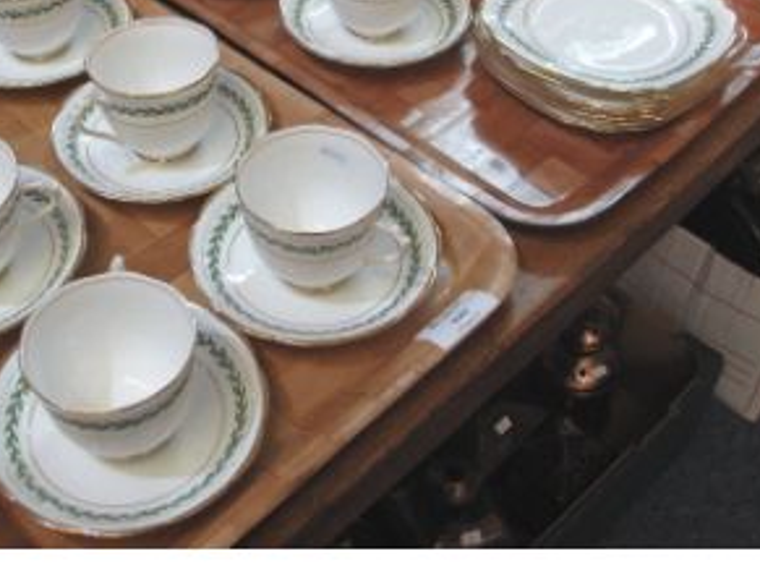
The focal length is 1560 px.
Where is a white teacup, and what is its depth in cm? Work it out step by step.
Location: (113, 362)
Edge pixels: (92, 278), (134, 456)
Size in pixels = sqrt((134 - 92)^2 + (456 - 278)^2) = 183 px
Real size ≈ 9.6 cm
Depth = focal length * real size / size in pixels = 1560 * 9.6 / 183 = 81.8 cm
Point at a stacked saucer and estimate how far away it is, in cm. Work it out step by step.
Location: (607, 40)
Edge pixels: (476, 27), (732, 53)
Size in pixels = sqrt((732 - 476)^2 + (53 - 27)^2) = 257 px
Real size ≈ 16.3 cm
Depth = focal length * real size / size in pixels = 1560 * 16.3 / 257 = 98.9 cm
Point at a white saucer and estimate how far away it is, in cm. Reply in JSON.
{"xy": [131, 479], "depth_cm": 78.9}
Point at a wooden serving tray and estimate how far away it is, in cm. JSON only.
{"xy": [460, 90], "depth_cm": 98.2}
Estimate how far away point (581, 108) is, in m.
0.945
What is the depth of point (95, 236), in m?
0.902
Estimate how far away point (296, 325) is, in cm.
84.2
